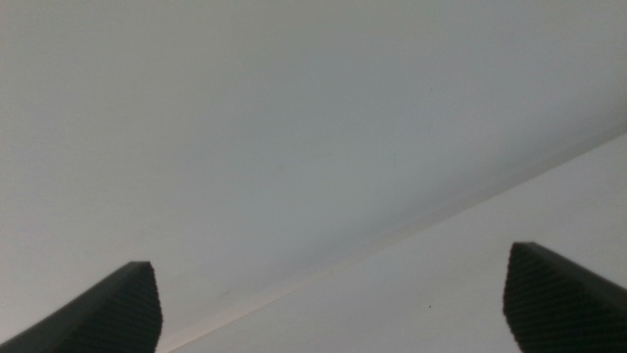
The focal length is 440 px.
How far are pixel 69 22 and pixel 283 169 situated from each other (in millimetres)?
302

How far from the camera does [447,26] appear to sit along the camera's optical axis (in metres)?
0.626

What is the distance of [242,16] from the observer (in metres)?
0.492

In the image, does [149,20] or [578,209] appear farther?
[578,209]

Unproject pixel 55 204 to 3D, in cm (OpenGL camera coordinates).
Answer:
(-28.9, -3.1, -50.0)

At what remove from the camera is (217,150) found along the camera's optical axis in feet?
1.818

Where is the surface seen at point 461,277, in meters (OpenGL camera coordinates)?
(0.208, -0.140, -0.623)

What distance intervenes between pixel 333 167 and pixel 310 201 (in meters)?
0.062

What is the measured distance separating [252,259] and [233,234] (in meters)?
0.059

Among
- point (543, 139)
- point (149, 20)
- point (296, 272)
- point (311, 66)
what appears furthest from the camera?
point (543, 139)

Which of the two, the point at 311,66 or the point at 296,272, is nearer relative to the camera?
the point at 311,66

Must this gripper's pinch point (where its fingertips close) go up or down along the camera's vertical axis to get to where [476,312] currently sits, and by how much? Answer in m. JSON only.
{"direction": "down", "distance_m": 0.141}

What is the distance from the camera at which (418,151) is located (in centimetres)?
70.8

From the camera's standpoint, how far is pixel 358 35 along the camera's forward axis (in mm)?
568

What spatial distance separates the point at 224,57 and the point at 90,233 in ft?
0.865

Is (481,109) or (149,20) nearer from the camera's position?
(149,20)

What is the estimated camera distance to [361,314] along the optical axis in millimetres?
613

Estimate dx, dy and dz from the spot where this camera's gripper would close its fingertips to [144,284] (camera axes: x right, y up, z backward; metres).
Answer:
(-0.047, 0.004, 0.007)

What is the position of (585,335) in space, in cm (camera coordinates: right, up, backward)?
(5.3, -3.1, -8.7)

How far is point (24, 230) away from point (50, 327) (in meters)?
0.496

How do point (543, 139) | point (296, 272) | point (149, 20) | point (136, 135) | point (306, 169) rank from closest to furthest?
point (149, 20) < point (136, 135) < point (306, 169) < point (296, 272) < point (543, 139)

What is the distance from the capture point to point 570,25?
0.722 m

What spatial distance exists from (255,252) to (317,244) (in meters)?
0.105

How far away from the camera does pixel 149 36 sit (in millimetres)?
460

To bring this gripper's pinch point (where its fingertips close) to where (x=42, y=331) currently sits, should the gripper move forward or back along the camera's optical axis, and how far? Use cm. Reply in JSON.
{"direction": "back", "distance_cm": 3.6}

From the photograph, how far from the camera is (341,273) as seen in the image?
69.7 centimetres

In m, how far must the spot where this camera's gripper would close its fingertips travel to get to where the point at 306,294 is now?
0.576
